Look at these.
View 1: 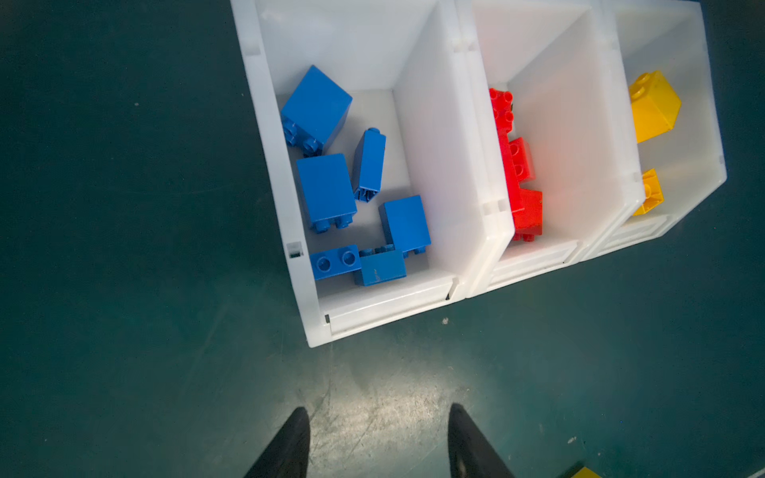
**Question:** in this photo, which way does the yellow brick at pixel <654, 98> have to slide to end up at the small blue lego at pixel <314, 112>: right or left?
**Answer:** left

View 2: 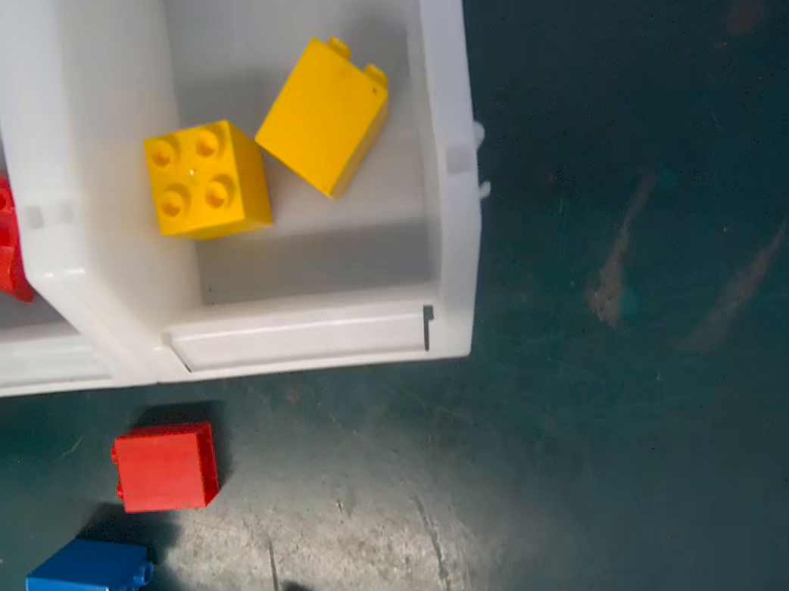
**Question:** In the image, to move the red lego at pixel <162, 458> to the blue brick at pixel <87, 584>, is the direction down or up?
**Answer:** down

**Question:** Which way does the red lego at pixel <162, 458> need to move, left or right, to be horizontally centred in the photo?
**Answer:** right

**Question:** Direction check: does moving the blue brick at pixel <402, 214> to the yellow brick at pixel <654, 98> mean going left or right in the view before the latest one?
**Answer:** right

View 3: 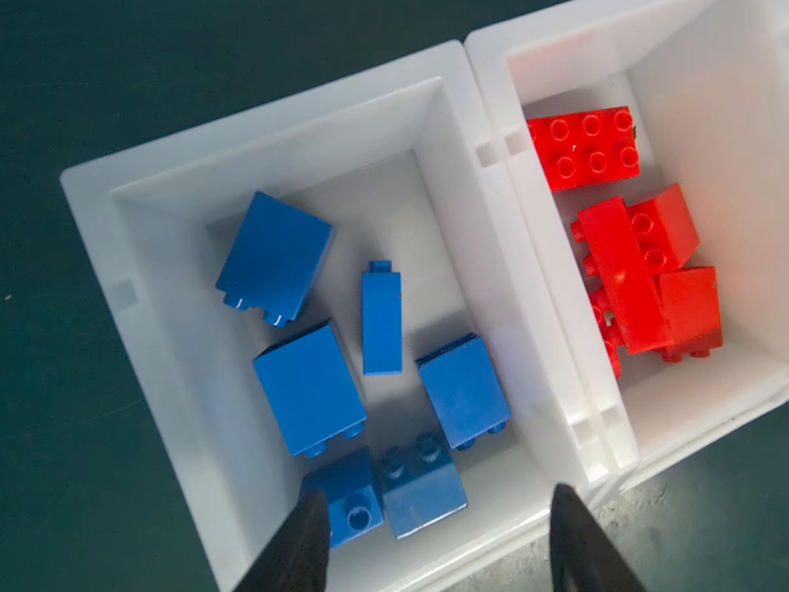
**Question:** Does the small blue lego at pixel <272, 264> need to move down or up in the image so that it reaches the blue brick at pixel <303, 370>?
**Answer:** down

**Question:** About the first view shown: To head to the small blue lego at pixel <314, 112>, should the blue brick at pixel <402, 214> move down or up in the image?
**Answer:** up

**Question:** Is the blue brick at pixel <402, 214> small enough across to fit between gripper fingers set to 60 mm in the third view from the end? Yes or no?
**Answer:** Yes

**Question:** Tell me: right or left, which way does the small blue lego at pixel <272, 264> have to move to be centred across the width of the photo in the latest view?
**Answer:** right

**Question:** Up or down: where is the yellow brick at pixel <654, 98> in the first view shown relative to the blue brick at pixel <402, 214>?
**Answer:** up

